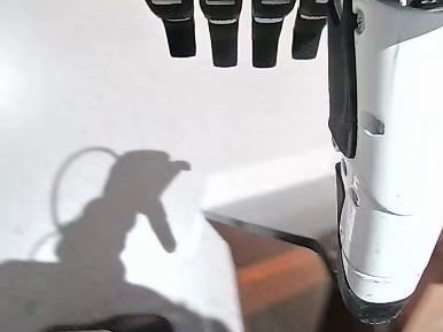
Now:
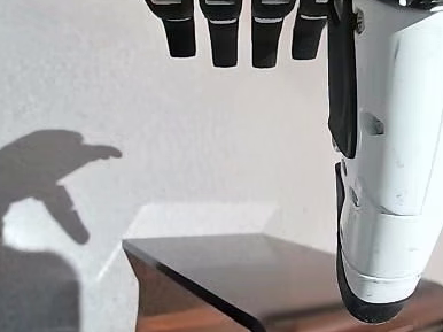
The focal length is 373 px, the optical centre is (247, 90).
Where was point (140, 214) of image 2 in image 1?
[210, 185]
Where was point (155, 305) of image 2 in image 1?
[246, 258]
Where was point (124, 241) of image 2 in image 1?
[205, 212]
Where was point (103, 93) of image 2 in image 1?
[145, 91]
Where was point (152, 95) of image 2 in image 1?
[188, 80]
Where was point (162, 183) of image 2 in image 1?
[221, 154]
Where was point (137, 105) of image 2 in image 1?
[177, 92]
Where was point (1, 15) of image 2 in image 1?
[39, 50]
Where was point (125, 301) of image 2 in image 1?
[219, 261]
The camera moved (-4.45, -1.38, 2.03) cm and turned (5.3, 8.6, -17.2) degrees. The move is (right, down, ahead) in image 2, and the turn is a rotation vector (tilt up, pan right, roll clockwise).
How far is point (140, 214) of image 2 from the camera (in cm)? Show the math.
Match in image 1: (210, 185)
Lens distortion: small
Corrected for the turn = (210, 185) rotated by (-5.3, -8.6, 17.2) degrees = (117, 201)
Parallax in x = 117 - 140 = -23 px
Pixels from centre = 117 - 247 = -130 px
Depth = (focal length × move right - pixels from centre × move ahead) / parallax = (373 × (-4.45) - (-130) × 2.03) / (-23) = (-1659.85 - (-263.9)) / (-23) = -1395.95 / (-23) = 60.7 cm
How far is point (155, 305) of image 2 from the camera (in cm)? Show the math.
Match in image 1: (246, 258)
Lens distortion: small
Corrected for the turn = (246, 258) rotated by (-5.3, -8.6, 17.2) degrees = (130, 288)
Parallax in x = 130 - 155 = -25 px
Pixels from centre = 130 - 247 = -117 px
Depth = (focal length × move right - pixels from centre × move ahead) / parallax = (373 × (-4.45) - (-117) × 2.03) / (-25) = (-1659.85 - (-237.51)) / (-25) = -1422.34 / (-25) = 56.9 cm
